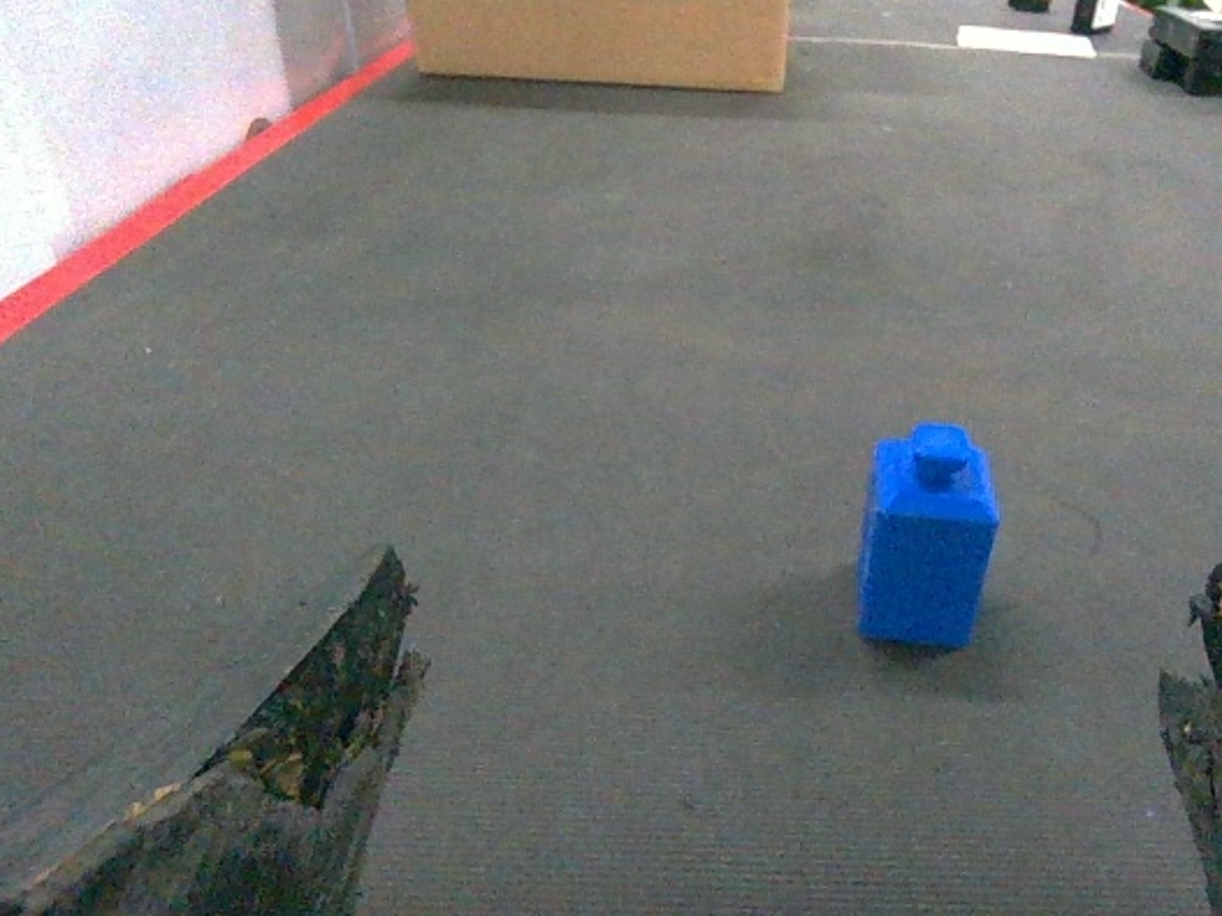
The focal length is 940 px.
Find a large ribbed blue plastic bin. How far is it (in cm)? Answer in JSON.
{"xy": [930, 527], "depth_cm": 35.2}
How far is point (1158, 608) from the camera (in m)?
0.408
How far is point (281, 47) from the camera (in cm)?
101.1
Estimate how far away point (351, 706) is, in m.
0.086
